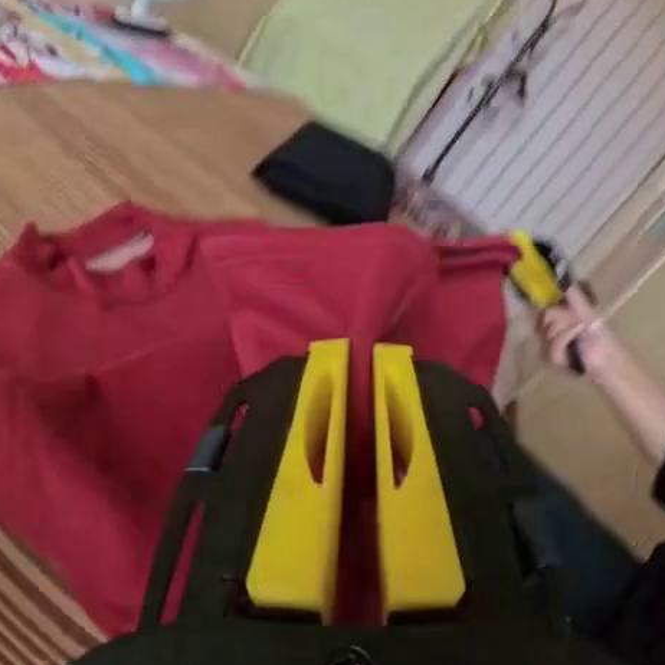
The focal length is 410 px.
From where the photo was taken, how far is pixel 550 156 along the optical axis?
2.052 meters

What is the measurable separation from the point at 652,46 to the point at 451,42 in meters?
1.199

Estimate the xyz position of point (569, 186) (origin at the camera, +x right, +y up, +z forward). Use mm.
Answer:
(1404, 898, 2092)

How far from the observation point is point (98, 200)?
1.356 ft

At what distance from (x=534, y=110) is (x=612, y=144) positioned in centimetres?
50.5

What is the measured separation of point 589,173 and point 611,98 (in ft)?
1.555

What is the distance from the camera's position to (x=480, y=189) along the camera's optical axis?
2.319 metres

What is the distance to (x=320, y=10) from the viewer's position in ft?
5.640

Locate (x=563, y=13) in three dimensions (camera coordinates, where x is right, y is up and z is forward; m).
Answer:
(1.215, 1.783, 1.590)

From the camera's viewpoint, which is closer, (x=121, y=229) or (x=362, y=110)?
(x=121, y=229)

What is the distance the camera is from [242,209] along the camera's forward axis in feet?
1.833

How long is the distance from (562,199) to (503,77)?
0.814m

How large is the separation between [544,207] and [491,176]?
15.19 inches

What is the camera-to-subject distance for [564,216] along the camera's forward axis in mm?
2187

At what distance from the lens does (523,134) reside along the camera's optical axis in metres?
2.054

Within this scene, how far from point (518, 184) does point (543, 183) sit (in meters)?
0.152

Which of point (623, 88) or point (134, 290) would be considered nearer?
point (134, 290)

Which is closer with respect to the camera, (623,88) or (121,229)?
(121,229)

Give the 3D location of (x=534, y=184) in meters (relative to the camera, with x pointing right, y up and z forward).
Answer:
(1.205, 0.907, 2.173)

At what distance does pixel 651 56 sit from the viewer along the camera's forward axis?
149.3 cm

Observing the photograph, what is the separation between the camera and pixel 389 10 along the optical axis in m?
1.645
